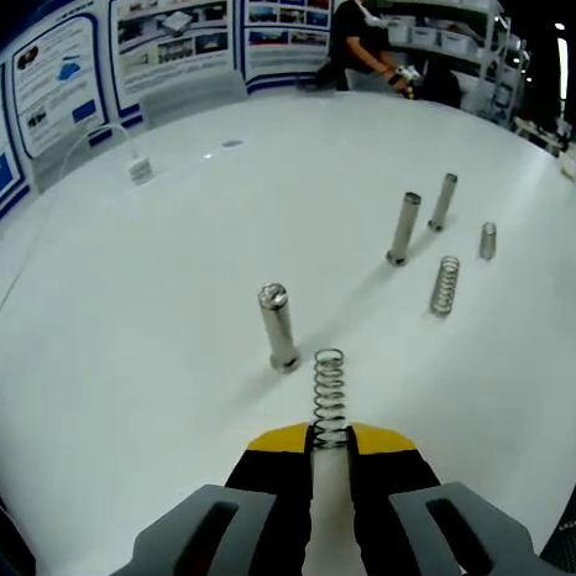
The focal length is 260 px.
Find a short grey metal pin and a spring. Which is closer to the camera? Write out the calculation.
Short grey metal pin: at (449, 184), depth ~ 19.2 cm
Spring: at (328, 370), depth ~ 14.4 cm
Comparison: 14.4 < 19.2
Answer: spring
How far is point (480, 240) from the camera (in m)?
0.229
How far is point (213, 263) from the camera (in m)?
0.193
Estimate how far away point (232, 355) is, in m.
0.147
